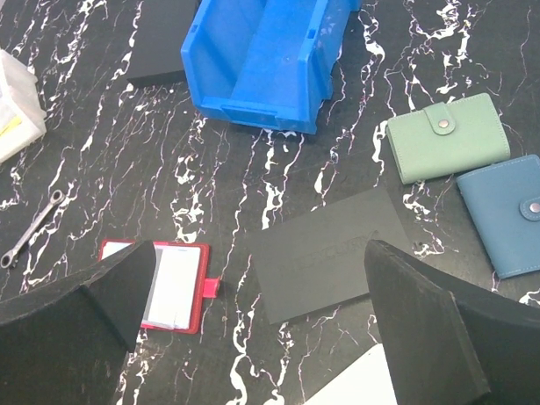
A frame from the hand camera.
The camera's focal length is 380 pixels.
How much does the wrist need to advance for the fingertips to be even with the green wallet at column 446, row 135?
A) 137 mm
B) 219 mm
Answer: B) 219 mm
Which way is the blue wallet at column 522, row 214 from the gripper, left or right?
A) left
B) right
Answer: B) right
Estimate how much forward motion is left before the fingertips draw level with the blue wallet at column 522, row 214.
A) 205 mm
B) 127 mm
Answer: B) 127 mm
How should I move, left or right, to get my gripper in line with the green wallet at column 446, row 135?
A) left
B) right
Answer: B) right
